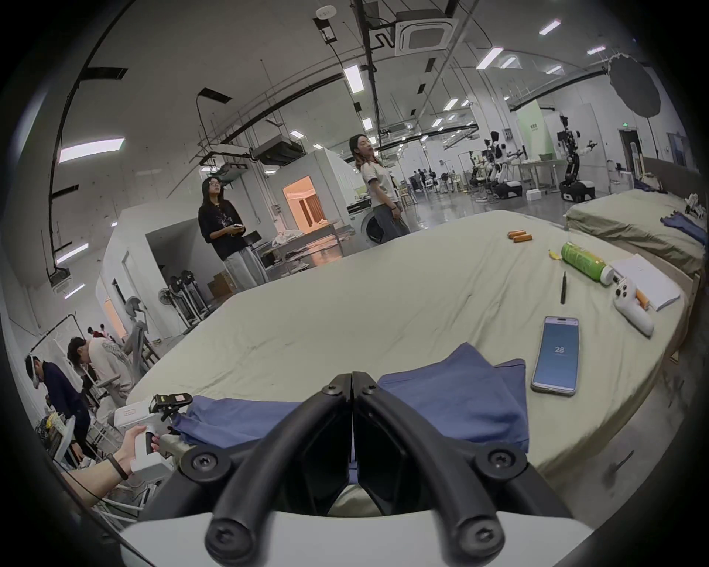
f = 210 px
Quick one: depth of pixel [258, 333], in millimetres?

approx. 704 millimetres

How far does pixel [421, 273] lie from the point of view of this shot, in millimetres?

approx. 665 millimetres

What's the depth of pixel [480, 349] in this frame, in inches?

approx. 12.0 inches

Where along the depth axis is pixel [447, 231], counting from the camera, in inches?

approx. 38.5 inches

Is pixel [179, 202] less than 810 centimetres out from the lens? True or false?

true

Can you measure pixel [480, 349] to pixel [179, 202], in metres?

approx. 6.537 metres

